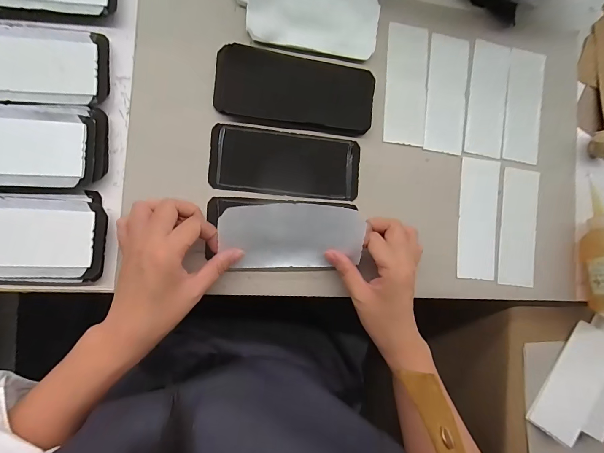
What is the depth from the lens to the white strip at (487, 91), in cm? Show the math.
Opposite edges: (492, 43), (481, 155)
Real size across the view ≈ 14.3 cm
Size in the image = √((492 − 481)² + (155 − 43)²) = 113 px
Focal length ≈ 320 px
Depth = focal length × real size ÷ size in the image = 320 × 14.3 ÷ 113 = 40.5 cm
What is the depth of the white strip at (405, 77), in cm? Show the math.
Opposite edges: (409, 25), (403, 144)
Real size across the view ≈ 14.4 cm
Size in the image = √((409 − 403)² + (144 − 25)²) = 119 px
Depth = focal length × real size ÷ size in the image = 320 × 14.4 ÷ 119 = 38.7 cm
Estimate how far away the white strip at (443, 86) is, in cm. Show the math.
Opposite edges: (451, 36), (441, 152)
Real size across the view ≈ 14.3 cm
Size in the image = √((451 − 441)² + (152 − 36)²) = 116 px
Depth = focal length × real size ÷ size in the image = 320 × 14.3 ÷ 116 = 39.4 cm
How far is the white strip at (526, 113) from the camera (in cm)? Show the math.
Opposite edges: (528, 51), (519, 161)
Real size across the view ≈ 14.3 cm
Size in the image = √((528 − 519)² + (161 − 51)²) = 110 px
Depth = focal length × real size ÷ size in the image = 320 × 14.3 ÷ 110 = 41.6 cm
